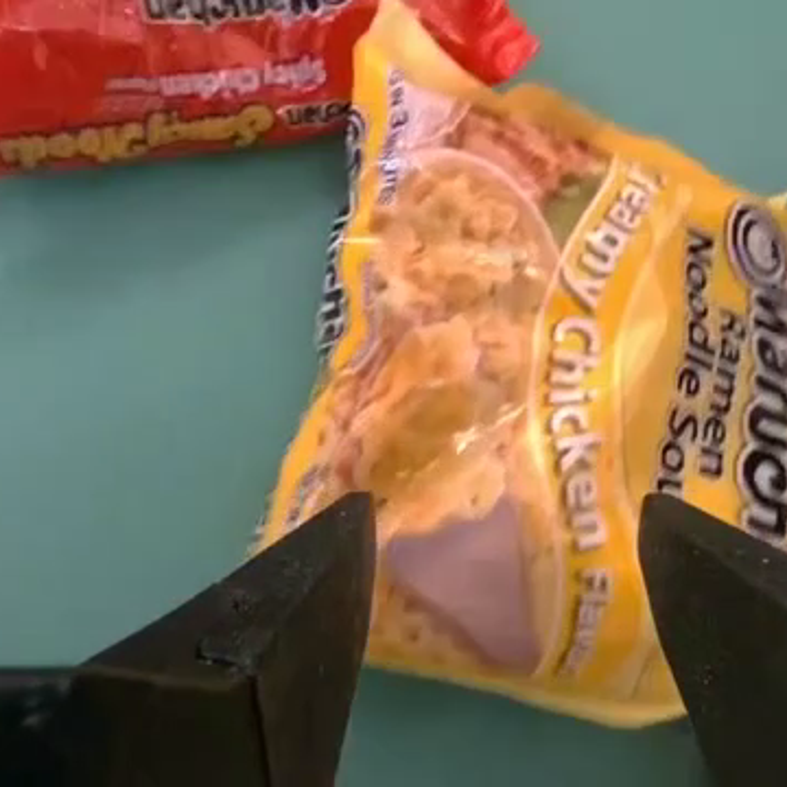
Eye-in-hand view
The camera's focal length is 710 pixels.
- the red-orange Spicy Chicken packet at (14, 86) along-axis distance ahead of gripper: 57 mm
- Up or down in image to aim the gripper at the red-orange Spicy Chicken packet at (14, 86): up
- the red-orange Spicy Chicken packet at (14, 86) left/right of gripper: left
